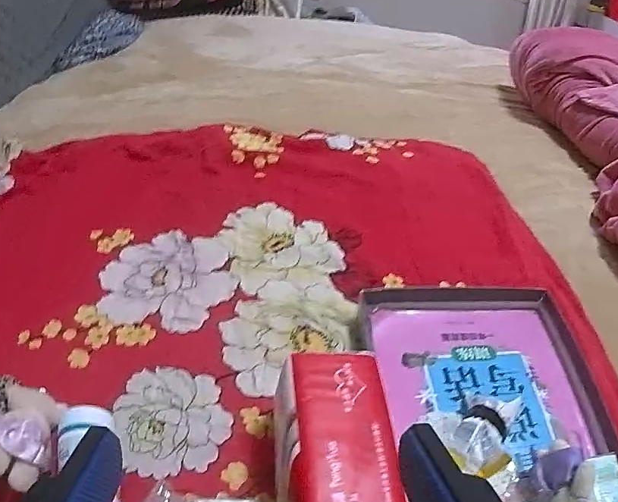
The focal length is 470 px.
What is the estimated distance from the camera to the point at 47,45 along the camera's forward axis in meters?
1.18

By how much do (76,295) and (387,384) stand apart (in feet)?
1.14

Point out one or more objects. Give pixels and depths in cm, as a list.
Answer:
- grey box (529,347): 45.2 cm
- red tissue pack (343,483): 25.4 cm

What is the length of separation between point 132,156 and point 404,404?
21.69 inches

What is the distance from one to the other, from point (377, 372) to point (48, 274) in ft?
1.32

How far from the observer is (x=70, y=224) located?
1.873 ft

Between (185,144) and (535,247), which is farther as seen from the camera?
(185,144)

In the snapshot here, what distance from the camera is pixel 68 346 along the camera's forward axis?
16.33 inches

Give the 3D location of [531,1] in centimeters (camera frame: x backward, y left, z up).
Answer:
(-245.6, -146.4, 165.0)

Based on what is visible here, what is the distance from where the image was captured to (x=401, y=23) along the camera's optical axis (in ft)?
8.87

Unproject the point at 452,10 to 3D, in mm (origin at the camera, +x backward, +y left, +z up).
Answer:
(-2652, -954, 1579)

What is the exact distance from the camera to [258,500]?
303 mm

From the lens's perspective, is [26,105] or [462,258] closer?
[462,258]

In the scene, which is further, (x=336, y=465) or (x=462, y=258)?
(x=462, y=258)

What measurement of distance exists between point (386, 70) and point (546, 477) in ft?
3.68

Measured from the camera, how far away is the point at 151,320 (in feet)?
1.49

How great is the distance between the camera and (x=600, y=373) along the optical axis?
0.42 meters

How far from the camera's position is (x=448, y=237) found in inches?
23.55
